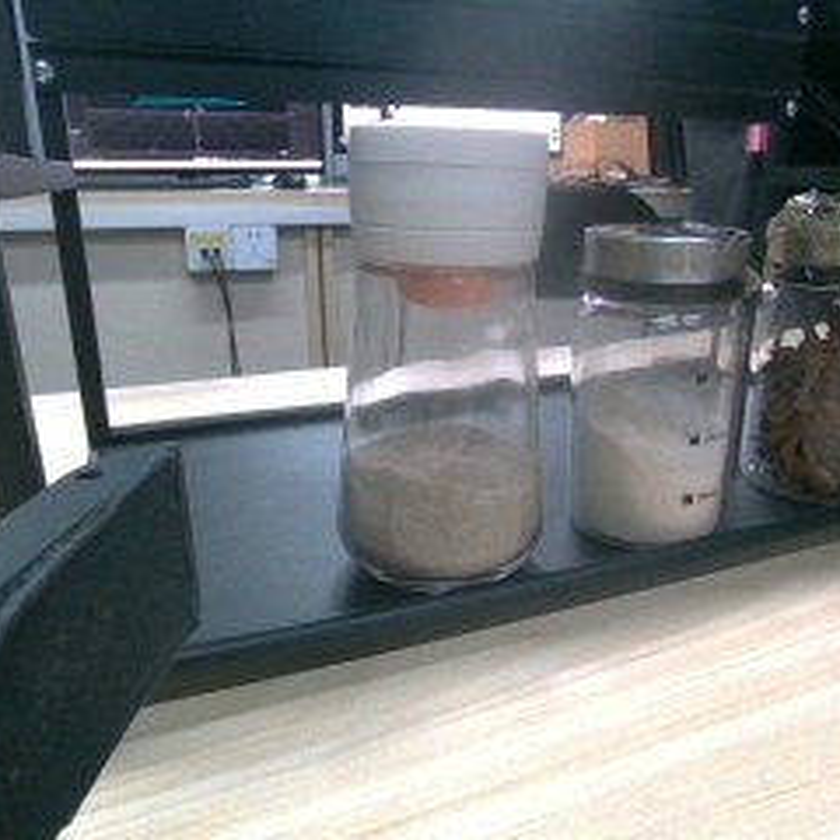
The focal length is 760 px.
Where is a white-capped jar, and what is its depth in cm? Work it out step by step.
Pixel: (442, 351)
Edge pixels: (439, 593), (445, 127)
Size in the image = √((445 − 439)² + (593 − 127)²) = 466 px
Physical size ≈ 13.8 cm
Depth = focal length × physical size ÷ size in the image = 760 × 13.8 ÷ 466 = 22.5 cm
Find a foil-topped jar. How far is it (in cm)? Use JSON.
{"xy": [838, 344], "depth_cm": 32.3}
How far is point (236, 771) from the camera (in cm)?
18.8
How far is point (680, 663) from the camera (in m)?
0.232
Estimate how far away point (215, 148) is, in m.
1.799
